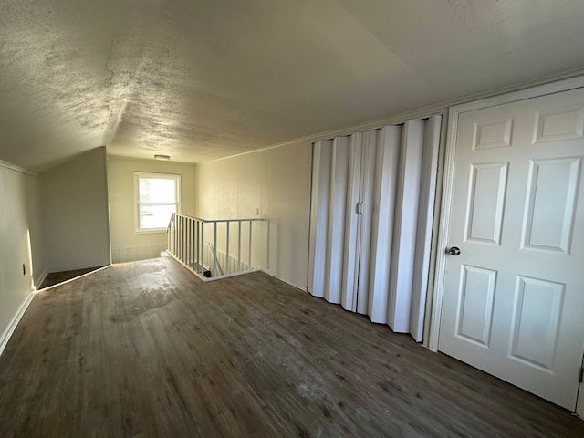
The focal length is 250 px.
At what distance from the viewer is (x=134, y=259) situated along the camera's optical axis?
602 centimetres

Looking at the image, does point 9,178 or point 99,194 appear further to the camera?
point 99,194

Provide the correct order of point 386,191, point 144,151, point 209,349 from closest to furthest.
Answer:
point 209,349 < point 386,191 < point 144,151

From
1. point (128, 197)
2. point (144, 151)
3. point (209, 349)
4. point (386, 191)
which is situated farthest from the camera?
point (128, 197)

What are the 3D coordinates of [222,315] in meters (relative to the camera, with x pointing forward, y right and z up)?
(2.75, -0.77, -1.07)

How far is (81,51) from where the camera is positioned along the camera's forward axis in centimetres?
121

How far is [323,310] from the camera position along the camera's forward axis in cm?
294

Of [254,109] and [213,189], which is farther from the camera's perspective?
[213,189]

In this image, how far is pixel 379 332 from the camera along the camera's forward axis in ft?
8.21

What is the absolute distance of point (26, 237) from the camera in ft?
10.1

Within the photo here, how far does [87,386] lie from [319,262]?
244 cm

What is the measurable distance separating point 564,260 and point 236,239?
4552 millimetres

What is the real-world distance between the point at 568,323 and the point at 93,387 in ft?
10.4

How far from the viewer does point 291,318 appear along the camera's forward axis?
2738mm

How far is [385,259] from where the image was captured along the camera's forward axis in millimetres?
2609

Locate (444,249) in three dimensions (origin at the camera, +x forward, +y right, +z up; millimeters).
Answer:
(2170, 1333, -267)

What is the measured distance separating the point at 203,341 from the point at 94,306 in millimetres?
1612

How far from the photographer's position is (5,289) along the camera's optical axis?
2287mm

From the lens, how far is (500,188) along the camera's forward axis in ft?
6.13

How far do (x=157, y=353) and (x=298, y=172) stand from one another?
2607mm

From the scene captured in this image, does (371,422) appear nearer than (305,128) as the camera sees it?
Yes

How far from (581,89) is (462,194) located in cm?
88

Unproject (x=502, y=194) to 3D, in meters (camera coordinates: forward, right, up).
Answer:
(1.86, 1.57, 0.18)
